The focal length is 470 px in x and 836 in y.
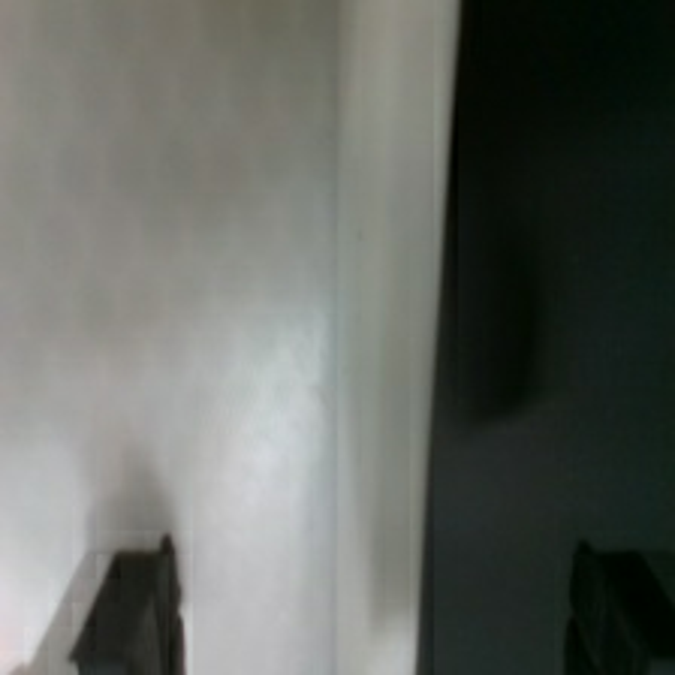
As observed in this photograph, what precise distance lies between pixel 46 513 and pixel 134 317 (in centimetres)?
2.6

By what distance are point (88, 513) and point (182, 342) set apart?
0.080 feet

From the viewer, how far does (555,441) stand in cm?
10.1

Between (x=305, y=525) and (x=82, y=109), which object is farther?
(x=305, y=525)

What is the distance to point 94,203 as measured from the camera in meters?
0.07

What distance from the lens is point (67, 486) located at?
0.262ft

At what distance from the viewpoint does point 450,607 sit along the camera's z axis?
0.11m

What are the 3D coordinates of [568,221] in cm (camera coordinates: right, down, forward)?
(4.2, -1.1, 8.8)

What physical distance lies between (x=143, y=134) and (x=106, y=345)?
21 mm

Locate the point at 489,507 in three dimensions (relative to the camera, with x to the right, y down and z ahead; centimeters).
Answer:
(3.2, 2.1, 10.2)

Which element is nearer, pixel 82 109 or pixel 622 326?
pixel 82 109

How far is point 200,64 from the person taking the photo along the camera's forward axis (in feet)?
0.21

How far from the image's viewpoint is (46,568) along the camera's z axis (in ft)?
0.27

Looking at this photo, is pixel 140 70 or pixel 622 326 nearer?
pixel 140 70

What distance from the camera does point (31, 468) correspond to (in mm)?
78

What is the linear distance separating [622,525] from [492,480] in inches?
1.46

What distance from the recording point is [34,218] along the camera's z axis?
68mm

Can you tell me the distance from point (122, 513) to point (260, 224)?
37 millimetres

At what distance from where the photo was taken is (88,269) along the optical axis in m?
0.07

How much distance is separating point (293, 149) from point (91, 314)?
3.4cm

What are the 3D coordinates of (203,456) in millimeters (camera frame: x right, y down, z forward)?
(-24, 12, 84)
